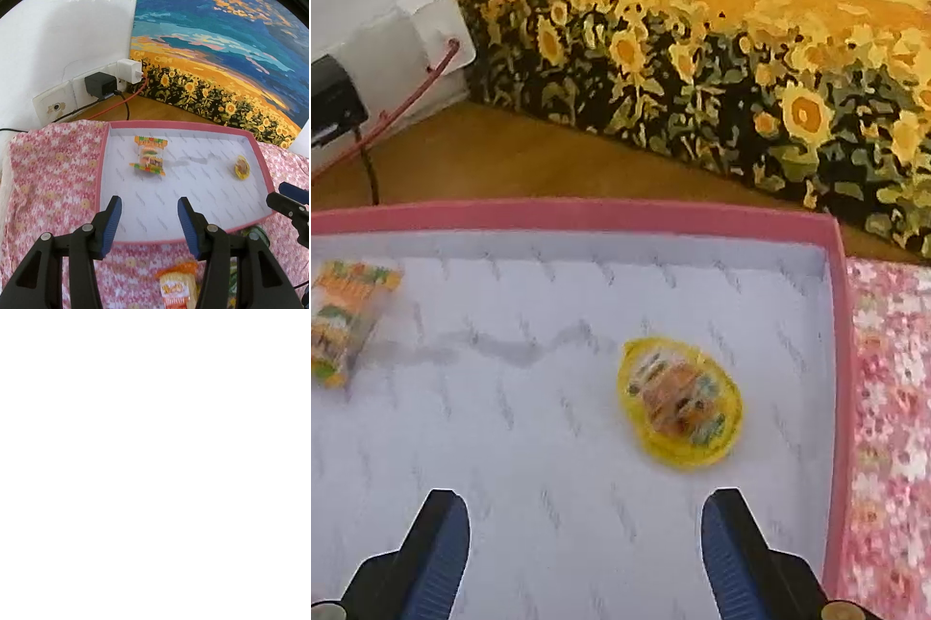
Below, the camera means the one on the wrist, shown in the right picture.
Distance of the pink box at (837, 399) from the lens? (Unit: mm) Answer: ~181 millimeters
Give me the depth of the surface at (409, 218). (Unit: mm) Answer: ~265 millimeters
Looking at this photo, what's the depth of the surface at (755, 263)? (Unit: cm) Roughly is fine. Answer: ~24 centimeters
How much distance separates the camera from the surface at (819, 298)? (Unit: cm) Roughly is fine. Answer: ~23 centimeters
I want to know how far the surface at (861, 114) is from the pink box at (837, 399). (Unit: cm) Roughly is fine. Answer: ~14 centimeters
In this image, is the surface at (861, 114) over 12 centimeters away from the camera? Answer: yes
